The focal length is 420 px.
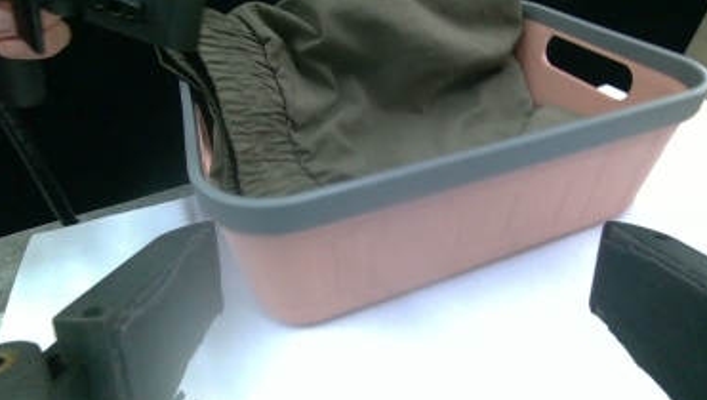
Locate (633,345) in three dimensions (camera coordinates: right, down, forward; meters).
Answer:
(0.055, 0.029, 0.078)

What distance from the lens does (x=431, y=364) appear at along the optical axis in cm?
19.3

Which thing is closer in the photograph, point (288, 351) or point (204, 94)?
point (288, 351)

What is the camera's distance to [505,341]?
199mm

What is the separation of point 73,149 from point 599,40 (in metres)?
1.171

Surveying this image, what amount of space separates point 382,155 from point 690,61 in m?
0.185

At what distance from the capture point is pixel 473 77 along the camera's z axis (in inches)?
12.68

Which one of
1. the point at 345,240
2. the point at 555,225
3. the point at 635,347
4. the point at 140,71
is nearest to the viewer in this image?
the point at 635,347

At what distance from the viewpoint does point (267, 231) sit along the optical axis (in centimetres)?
15.4

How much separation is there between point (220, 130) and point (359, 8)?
0.427ft

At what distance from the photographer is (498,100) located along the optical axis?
32.8 cm

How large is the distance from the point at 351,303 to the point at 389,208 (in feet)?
0.209

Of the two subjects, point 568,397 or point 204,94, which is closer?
point 568,397

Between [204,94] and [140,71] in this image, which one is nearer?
[204,94]

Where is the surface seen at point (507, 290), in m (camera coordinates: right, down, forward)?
(0.084, 0.050, 0.222)

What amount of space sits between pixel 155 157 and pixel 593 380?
3.909 ft

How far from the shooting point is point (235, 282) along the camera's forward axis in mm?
239

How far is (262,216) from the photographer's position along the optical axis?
150mm

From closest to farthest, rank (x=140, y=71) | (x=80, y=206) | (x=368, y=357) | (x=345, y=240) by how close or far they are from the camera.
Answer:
(x=345, y=240) < (x=368, y=357) < (x=140, y=71) < (x=80, y=206)

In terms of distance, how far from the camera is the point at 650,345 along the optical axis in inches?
2.90

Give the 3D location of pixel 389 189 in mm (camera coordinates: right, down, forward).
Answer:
(14, -4, 160)

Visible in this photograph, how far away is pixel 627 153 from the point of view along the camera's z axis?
0.685ft

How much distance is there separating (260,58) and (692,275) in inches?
9.68
